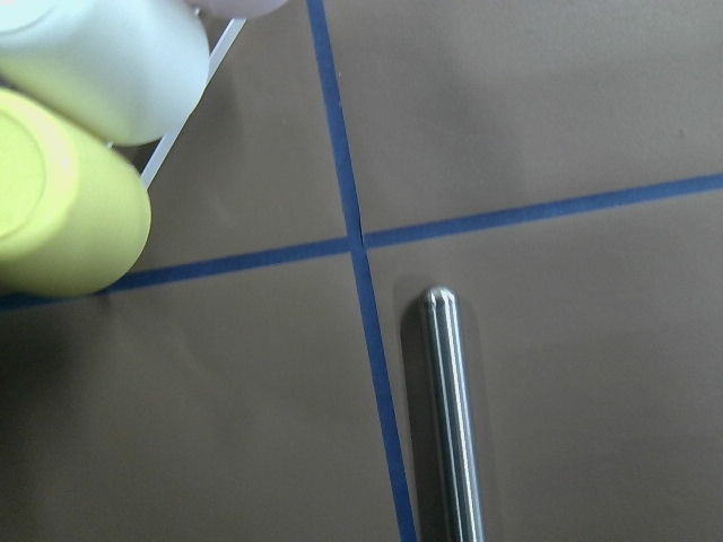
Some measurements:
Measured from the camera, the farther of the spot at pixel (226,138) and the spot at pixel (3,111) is the spot at pixel (226,138).
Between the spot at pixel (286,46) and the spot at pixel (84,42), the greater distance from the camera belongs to the spot at pixel (286,46).
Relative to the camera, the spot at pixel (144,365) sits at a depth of 12 in.
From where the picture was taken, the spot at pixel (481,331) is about 13 in away.
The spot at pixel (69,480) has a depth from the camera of 12 in.
